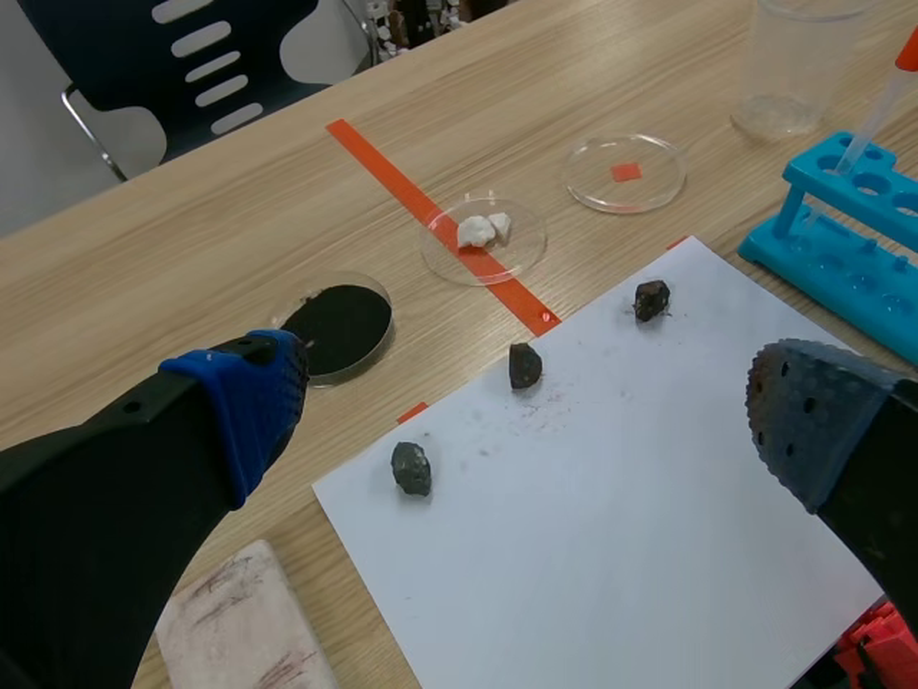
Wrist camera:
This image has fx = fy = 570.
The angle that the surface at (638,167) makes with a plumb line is 90°.
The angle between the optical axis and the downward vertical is 37°.
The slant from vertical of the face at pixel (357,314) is 86°.
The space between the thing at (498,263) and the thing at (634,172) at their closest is 37 mm.
